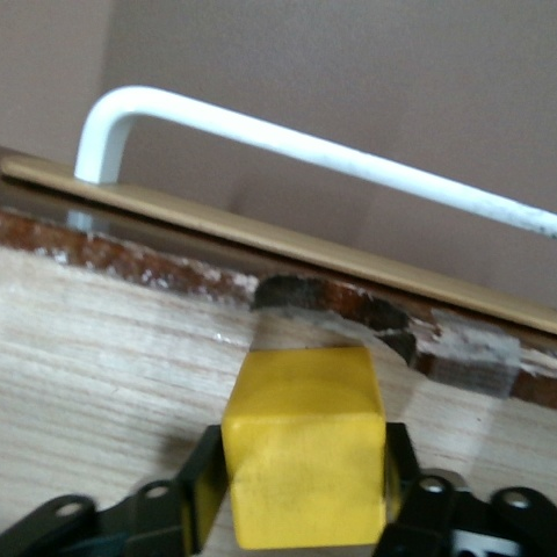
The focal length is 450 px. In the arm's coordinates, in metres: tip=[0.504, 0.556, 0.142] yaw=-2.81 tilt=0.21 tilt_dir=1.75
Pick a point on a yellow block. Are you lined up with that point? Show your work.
Yellow block: at (303, 447)
Where the gripper would land: (306, 443)
Gap right in the picture ≈ 0.001 m
Gap up in the picture ≈ 0.019 m
Picture right, in the arm's axes = (cos(yaw), sin(yaw)) = (cos(-2.81), sin(-2.81)) = (-0.946, -0.326)
Picture up, in the arm's axes = (-sin(yaw), cos(yaw)) = (0.326, -0.946)
Move = gap right × picture right + gap up × picture up = 0.001 × (-0.946, -0.326) + 0.019 × (0.326, -0.946) = (0.005, -0.018) m
Target = tip + move = (0.504, 0.556) + (0.005, -0.018) = (0.509, 0.538) m
Distance to move = √(0.005² + (-0.018)²) = 0.019 m
Lined up (within 0.02 m)? 0.019 < 0.02, so yes
